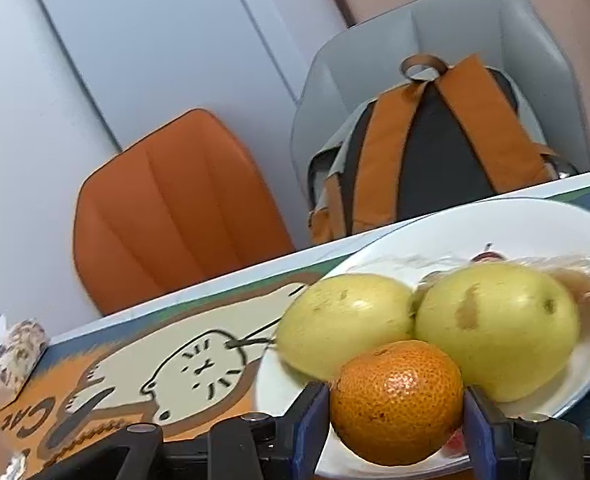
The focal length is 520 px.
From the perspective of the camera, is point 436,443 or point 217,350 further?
point 217,350

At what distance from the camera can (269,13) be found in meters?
0.99

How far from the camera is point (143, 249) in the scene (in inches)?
44.93

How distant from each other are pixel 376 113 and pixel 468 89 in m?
0.15

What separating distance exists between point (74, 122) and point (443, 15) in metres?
0.90

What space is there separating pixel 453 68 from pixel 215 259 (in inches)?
26.47

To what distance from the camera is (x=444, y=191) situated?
0.62m

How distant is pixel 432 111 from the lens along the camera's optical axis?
67.2 centimetres

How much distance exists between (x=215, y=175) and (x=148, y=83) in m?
0.30

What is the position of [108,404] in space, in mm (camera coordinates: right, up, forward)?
(-179, -148, 450)

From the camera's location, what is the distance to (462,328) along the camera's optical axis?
0.20 m

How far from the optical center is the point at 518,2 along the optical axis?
2.070ft

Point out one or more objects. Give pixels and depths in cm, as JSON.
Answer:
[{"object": "mandarin", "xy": [396, 413], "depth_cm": 12.0}]

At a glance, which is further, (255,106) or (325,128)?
(255,106)

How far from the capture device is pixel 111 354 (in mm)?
551

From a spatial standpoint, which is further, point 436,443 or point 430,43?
point 430,43

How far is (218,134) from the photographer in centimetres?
106.3

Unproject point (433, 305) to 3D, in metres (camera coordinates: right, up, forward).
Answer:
(0.059, -0.028, 0.216)
